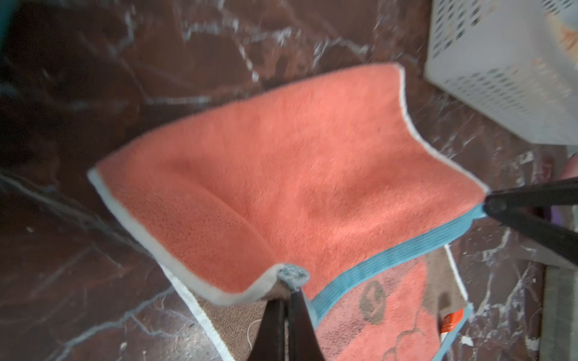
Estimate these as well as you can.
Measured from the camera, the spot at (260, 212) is 15 cm away.
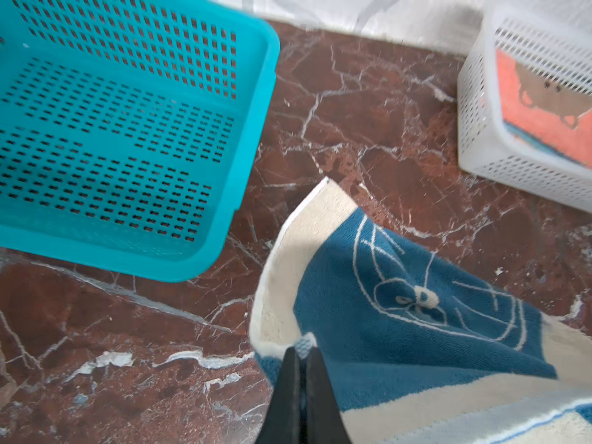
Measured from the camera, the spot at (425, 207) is 36 cm away.
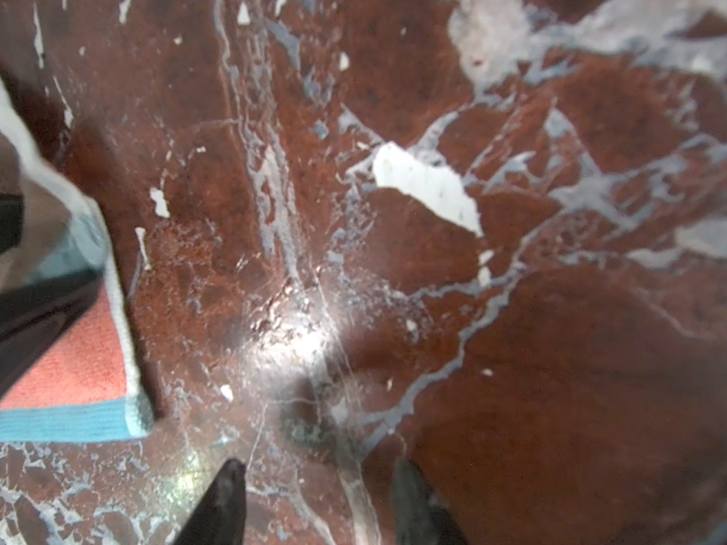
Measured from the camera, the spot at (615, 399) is 9 cm away.
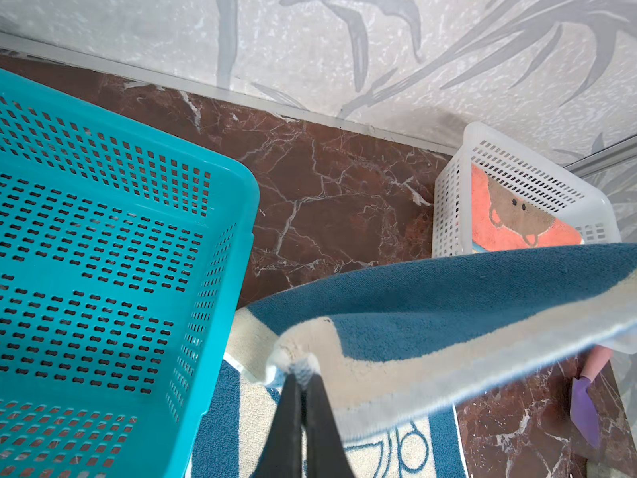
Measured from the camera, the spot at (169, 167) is 26 cm away.
